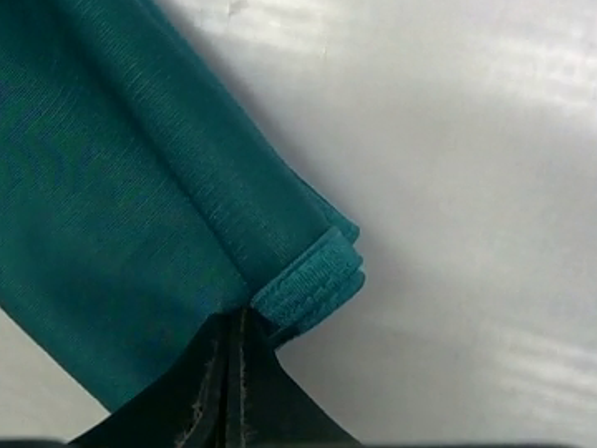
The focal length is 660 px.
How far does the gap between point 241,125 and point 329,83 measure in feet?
0.070

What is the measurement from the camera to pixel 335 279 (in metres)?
0.135

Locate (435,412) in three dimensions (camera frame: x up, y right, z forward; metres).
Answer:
(-0.044, 0.032, 0.153)

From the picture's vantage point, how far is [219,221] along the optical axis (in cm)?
13.8

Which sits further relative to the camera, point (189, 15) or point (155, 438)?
point (189, 15)

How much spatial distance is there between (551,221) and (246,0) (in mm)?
80

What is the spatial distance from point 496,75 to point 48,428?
14.0 centimetres

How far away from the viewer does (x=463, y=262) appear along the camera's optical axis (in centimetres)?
14.6

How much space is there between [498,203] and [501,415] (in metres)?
0.049

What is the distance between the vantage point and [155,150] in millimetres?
143

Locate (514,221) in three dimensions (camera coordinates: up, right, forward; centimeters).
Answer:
(0.0, 4.6, 14.3)

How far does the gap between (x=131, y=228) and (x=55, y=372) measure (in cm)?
4.8

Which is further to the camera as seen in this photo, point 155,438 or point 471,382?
point 471,382

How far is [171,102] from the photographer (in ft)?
0.445

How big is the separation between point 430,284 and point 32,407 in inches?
4.25

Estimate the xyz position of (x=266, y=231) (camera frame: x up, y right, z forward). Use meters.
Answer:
(-0.002, -0.007, 0.136)

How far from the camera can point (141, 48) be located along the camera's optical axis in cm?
13.6

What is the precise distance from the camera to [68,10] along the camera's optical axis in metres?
0.137

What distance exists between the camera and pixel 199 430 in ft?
0.268

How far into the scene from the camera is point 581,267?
14.3 centimetres
